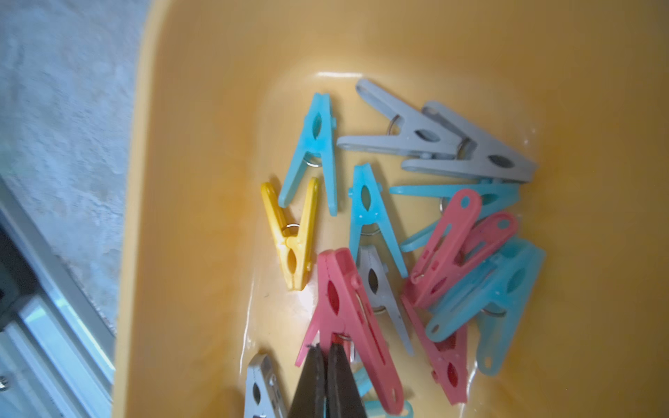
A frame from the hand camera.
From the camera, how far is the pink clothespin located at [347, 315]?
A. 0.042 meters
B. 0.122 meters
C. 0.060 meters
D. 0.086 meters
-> D. 0.086 meters
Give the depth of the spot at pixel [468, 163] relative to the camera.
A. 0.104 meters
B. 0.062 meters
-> A. 0.104 meters
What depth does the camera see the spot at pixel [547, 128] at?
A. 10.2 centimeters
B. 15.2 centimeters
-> A. 10.2 centimeters
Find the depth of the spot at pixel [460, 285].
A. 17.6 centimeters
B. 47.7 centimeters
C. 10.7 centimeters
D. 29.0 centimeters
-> C. 10.7 centimeters
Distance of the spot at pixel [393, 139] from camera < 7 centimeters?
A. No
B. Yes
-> A. No
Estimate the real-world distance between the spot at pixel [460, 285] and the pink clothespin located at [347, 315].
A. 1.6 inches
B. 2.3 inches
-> B. 2.3 inches
